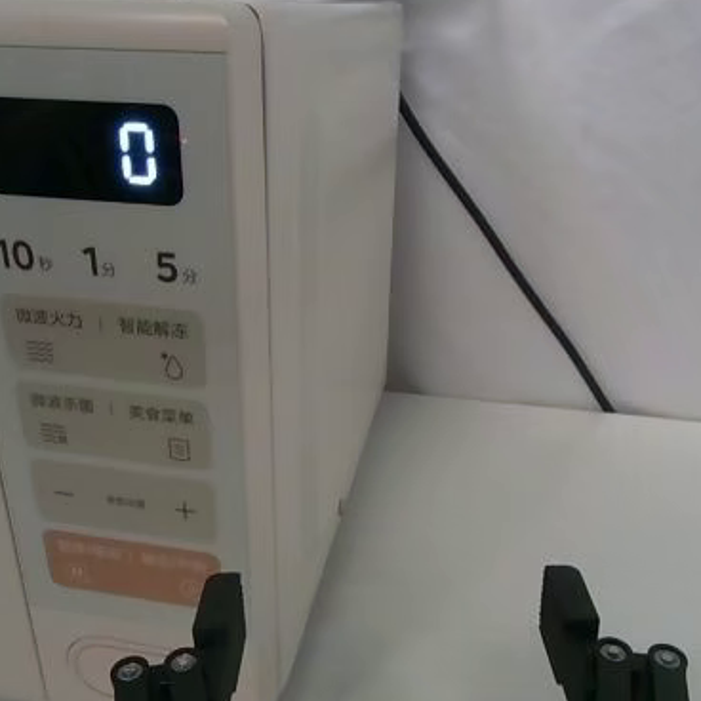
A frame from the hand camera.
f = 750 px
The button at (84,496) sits 21.8 cm from the camera.
